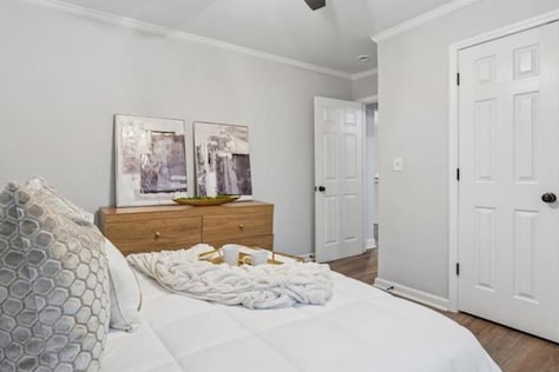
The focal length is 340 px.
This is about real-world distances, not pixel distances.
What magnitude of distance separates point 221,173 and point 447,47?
2246 millimetres

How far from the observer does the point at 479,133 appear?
8.47 feet

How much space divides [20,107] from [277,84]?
2414 mm

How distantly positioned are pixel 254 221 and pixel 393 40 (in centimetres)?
209

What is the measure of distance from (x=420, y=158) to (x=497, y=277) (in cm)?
107

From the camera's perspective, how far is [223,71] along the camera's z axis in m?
3.46

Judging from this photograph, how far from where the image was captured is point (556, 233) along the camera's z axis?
7.27ft

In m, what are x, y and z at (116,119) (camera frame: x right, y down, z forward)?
(-1.37, -0.56, 2.85)

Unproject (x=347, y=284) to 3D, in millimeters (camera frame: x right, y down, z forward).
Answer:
(281, 409, 1439)

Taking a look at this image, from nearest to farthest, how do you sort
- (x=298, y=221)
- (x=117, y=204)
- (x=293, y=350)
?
(x=293, y=350) < (x=117, y=204) < (x=298, y=221)

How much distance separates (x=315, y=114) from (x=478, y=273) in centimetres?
233

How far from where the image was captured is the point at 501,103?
245 centimetres

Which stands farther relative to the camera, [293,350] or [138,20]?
[138,20]

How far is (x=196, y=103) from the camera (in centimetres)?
331

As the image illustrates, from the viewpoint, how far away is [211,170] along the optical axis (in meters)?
3.34

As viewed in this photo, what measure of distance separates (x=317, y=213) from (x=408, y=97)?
1.66 m

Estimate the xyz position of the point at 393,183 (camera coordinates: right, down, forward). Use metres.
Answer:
(1.05, -0.03, 3.21)

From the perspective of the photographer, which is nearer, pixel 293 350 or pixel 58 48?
pixel 293 350

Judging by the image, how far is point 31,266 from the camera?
0.70m

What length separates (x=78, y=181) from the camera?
2.71 m

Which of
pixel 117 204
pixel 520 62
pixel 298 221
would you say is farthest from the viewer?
pixel 298 221

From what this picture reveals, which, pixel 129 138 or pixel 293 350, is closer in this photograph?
pixel 293 350

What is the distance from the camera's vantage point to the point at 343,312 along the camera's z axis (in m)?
1.14
